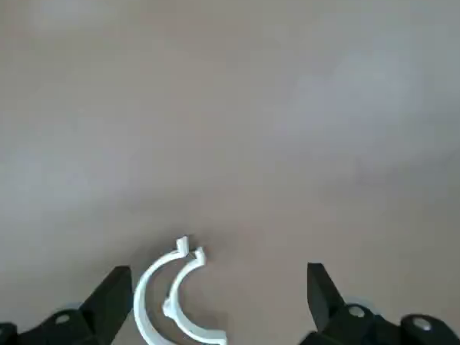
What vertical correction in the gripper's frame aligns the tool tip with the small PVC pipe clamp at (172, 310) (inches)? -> Move 7.6 inches down.
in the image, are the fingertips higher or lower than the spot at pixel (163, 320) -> In the image, the fingertips appear higher than the spot at pixel (163, 320).
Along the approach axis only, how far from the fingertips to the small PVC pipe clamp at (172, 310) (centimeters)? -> Around 25.7 centimeters to go.
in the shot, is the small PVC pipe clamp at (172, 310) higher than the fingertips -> No.
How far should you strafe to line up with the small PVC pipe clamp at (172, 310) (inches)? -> It's 3.6 inches to the left.
